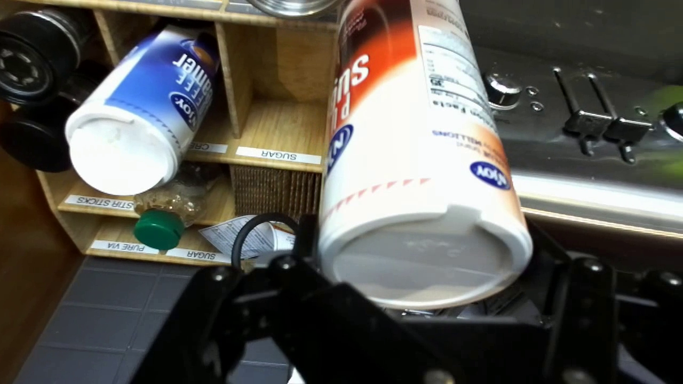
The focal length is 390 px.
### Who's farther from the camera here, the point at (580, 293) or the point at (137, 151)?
The point at (137, 151)

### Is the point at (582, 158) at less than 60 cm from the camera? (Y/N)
Y

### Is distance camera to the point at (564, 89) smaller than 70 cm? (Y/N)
Y

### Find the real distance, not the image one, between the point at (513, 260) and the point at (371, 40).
11.2 cm

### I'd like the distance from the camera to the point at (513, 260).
13.1 cm

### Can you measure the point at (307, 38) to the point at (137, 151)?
20.6 cm

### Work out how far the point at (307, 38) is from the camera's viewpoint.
39.7 cm

